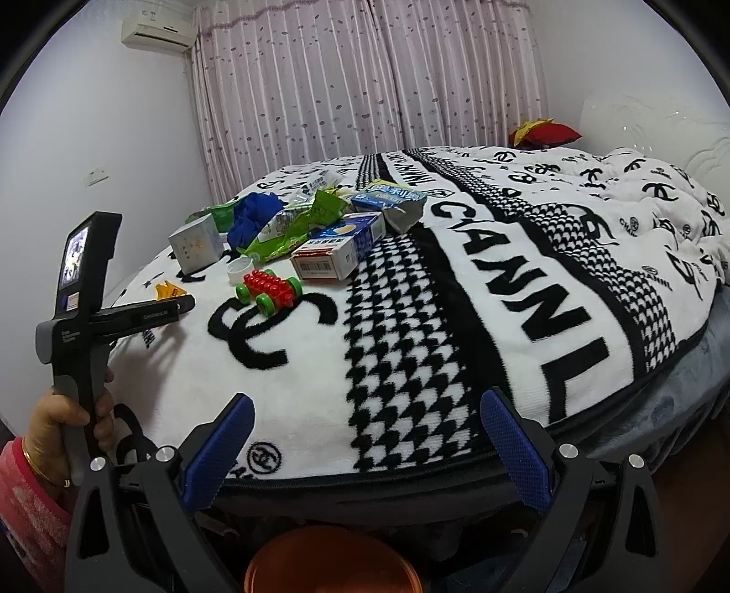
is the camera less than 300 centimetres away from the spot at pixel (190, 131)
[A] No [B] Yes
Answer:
B
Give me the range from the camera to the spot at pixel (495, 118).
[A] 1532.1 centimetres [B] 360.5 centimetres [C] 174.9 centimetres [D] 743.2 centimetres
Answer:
C
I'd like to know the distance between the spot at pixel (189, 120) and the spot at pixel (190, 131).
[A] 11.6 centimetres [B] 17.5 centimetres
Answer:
A
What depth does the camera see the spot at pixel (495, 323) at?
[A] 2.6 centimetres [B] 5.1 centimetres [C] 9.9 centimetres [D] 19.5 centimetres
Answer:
D
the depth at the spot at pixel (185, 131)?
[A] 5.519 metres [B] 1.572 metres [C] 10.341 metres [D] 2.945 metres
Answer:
B
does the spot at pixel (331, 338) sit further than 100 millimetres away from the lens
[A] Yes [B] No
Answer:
A
